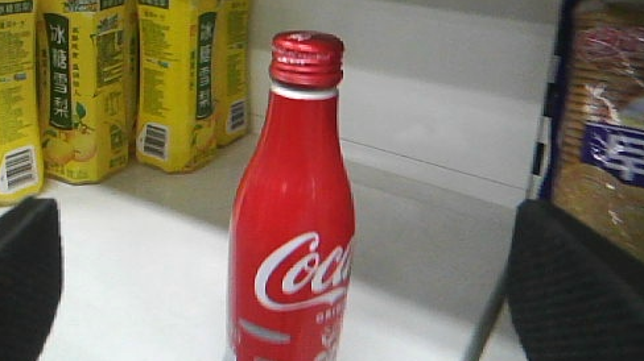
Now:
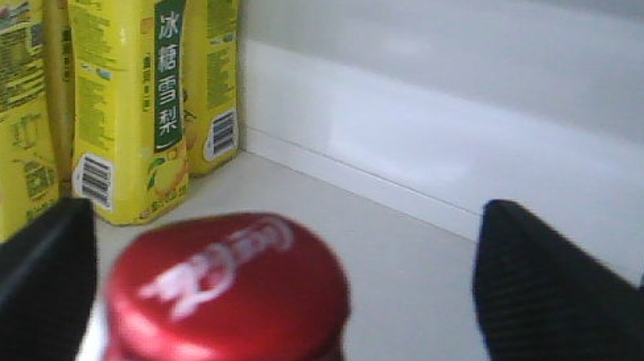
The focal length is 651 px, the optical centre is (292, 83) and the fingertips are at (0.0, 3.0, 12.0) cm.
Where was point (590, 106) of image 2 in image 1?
[489, 77]
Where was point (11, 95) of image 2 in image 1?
[105, 76]
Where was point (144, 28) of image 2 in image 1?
[192, 31]
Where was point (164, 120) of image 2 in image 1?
[202, 97]
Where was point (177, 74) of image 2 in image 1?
[210, 66]
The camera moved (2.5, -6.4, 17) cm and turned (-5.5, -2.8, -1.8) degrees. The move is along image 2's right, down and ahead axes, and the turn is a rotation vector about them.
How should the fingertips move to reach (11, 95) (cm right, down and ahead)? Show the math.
Same point in image 1: (105, 76)
Lens distortion: small
Corrected for the turn = (105, 76) rotated by (5.5, 2.8, 1.8) degrees = (139, 8)
Parallax in x = 139 − 11 = 128 px
Pixels from centre = 139 − 292 = -153 px
Depth = (focal length × move right − pixels from centre × move ahead) ÷ parallax = (651 × 2.5 − (-153) × 17) ÷ 128 = (1627.5 − (-2601)) ÷ 128 = 4228.5 ÷ 128 = 33.0 cm
Right of the camera = (x − centre x) × depth ÷ focal length = (11 − 292) × 33.0 ÷ 651 = -14.2 cm
Down from the camera = (y − centre y) × depth ÷ focal length = (95 − 83) × 33.0 ÷ 651 = 0.6 cm
Offset = (right, down, depth) − fingertips = (-14.2, 0.6, 33.0) − (0.0, 3.0, 12.0) = (-14.2, -2.4, 21.0) cm
If I closed now, would that point be between the fingertips? no
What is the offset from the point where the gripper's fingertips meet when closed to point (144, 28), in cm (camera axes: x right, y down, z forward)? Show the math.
Same point in image 1: (192, 31)
Lens distortion: small
Corrected for the turn = (192, 31) rotated by (5.5, 2.8, 1.8) degrees = (226, -35)
Parallax in x = 226 − 144 = 82 px
Pixels from centre = 226 − 292 = -66 px
Depth = (focal length × move right − pixels from centre × move ahead) ÷ parallax = (651 × 2.5 − (-66) × 17) ÷ 82 = (1627.5 − (-1122)) ÷ 82 = 2749.5 ÷ 82 = 33.5 cm
Right of the camera = (x − centre x) × depth ÷ focal length = (144 − 292) × 33.5 ÷ 651 = -7.6 cm
Down from the camera = (y − centre y) × depth ÷ focal length = (28 − 83) × 33.5 ÷ 651 = -2.8 cm
Offset = (right, down, depth) − fingertips = (-7.6, -2.8, 33.5) − (0.0, 3.0, 12.0) = (-7.6, -5.8, 21.5) cm
If I closed now, would that point be between the fingertips? no
